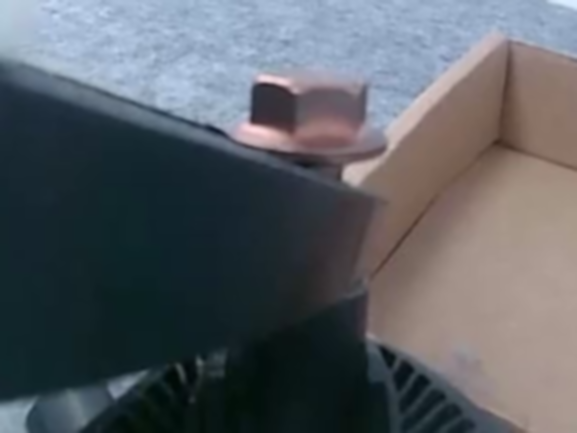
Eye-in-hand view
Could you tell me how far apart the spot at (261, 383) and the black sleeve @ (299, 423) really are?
0.3 inches
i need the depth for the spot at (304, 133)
4.1 inches
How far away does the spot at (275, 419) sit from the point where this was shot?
4.7 inches
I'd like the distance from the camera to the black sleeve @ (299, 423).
4.7 inches
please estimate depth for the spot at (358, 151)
4.3 inches
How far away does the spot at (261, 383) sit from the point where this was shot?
4.6 inches
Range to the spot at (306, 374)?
4.5 inches
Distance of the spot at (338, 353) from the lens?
4.6 inches
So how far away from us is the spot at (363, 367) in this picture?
4.7 inches
